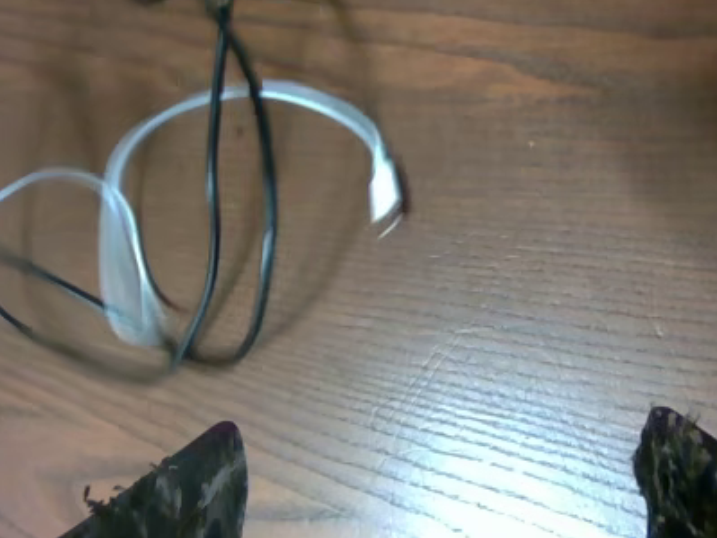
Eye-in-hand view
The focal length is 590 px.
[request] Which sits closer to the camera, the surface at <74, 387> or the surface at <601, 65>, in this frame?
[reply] I'd say the surface at <601, 65>.
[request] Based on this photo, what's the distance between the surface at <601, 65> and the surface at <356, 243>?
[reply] I get 117 mm.
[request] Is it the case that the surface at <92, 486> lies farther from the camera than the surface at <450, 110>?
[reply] yes
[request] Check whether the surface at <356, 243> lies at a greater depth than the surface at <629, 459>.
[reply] yes
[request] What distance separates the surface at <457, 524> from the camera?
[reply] It's roughly 226 mm from the lens.
